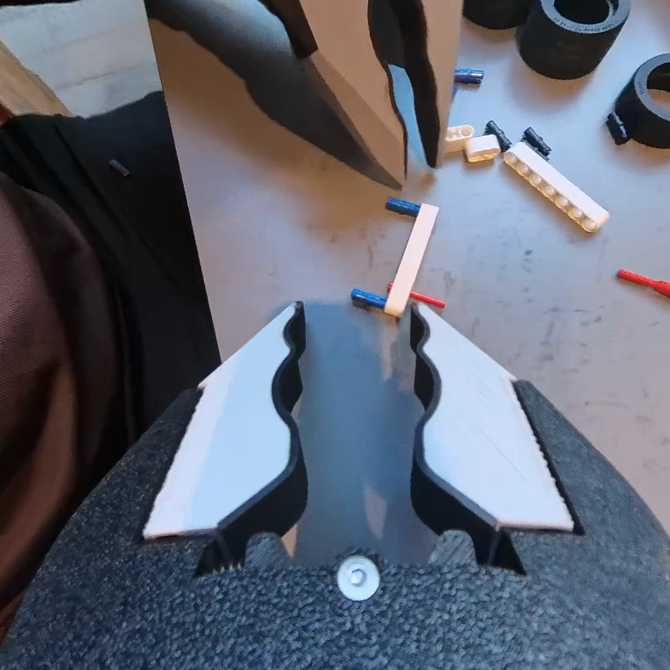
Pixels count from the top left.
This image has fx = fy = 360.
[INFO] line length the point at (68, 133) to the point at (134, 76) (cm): 105
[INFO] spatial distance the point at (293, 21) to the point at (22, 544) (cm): 26
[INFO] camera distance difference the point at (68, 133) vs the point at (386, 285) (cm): 17
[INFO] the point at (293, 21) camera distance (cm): 12
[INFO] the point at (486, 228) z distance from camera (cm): 17
